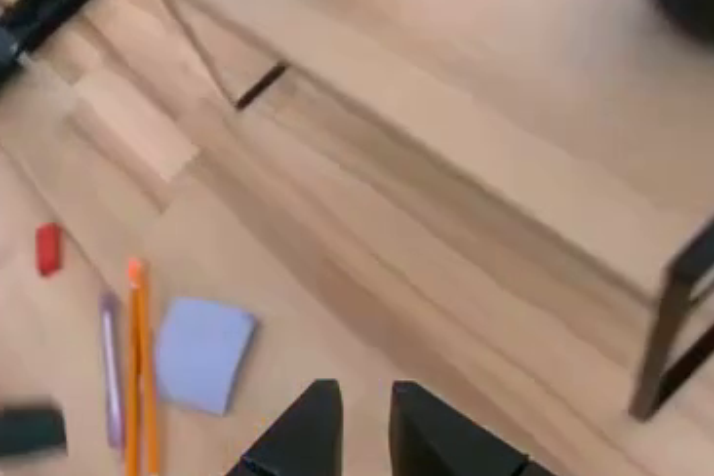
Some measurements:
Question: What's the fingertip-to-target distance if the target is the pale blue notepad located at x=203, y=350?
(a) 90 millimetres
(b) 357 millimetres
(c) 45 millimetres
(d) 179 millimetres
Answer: (b)

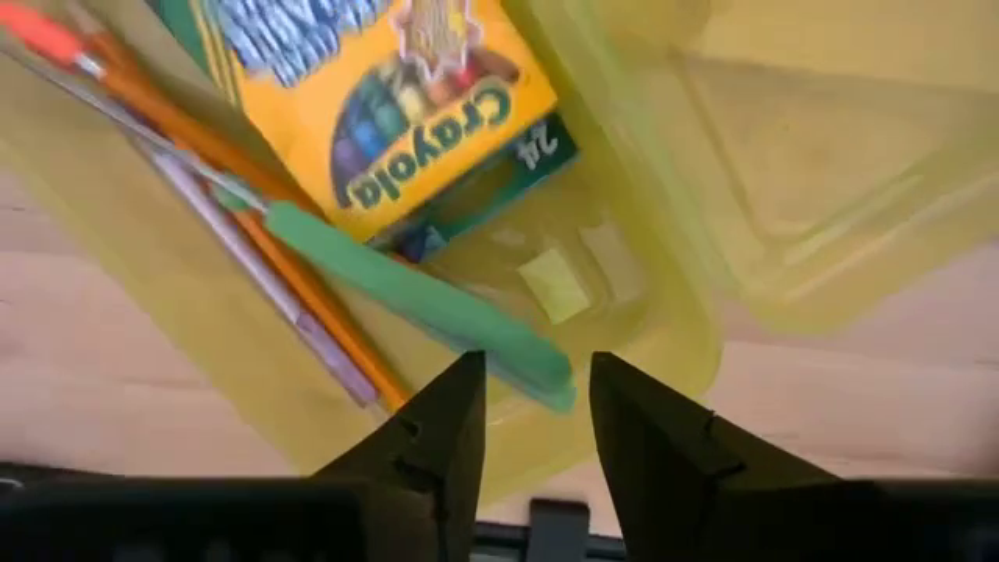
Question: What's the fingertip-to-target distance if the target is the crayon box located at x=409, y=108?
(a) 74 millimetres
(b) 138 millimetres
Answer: (a)

